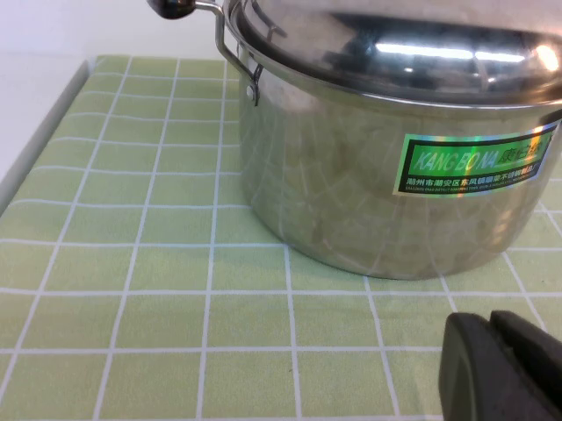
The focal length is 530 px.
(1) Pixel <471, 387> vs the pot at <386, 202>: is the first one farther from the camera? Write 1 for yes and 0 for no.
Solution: 0
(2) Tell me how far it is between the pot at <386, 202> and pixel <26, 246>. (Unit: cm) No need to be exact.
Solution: Approximately 23 cm
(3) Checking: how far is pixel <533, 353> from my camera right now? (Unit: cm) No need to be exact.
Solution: Approximately 9 cm
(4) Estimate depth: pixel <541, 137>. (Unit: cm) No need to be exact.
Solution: Approximately 27 cm
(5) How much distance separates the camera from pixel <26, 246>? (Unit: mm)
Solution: Approximately 344 mm
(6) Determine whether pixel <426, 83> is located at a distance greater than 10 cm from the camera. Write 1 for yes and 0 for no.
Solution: 1
